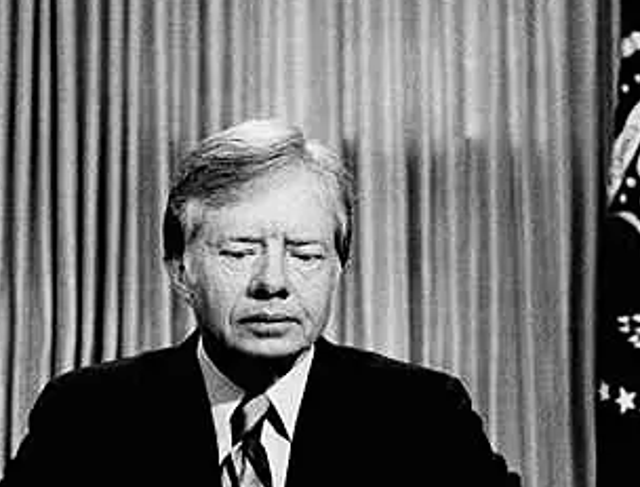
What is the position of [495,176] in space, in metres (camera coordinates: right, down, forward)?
(0.42, -0.16, 3.50)

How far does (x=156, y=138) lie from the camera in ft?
11.9

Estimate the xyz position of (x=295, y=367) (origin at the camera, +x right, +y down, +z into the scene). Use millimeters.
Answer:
(-34, 175, 2047)

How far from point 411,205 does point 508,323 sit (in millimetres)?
372

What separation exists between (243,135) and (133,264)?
1.56 m

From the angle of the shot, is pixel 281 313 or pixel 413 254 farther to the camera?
pixel 413 254

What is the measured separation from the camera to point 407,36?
3601mm

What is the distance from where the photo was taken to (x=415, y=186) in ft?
11.6

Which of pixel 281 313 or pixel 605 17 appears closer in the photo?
pixel 281 313

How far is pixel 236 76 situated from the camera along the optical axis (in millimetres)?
3656

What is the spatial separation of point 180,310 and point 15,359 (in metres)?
0.42

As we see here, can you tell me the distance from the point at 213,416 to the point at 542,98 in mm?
1750

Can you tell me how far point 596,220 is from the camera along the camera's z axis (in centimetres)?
343

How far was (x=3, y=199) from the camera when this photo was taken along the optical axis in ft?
11.8

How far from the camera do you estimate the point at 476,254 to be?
3486mm

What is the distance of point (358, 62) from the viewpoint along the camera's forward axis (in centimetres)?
361

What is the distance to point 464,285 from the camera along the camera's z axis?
11.4 feet

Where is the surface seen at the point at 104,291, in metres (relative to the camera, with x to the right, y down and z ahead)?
(-0.53, 0.12, 3.58)

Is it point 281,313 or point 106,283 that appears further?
point 106,283

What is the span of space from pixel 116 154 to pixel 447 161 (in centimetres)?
81

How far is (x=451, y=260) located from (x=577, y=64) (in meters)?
0.55
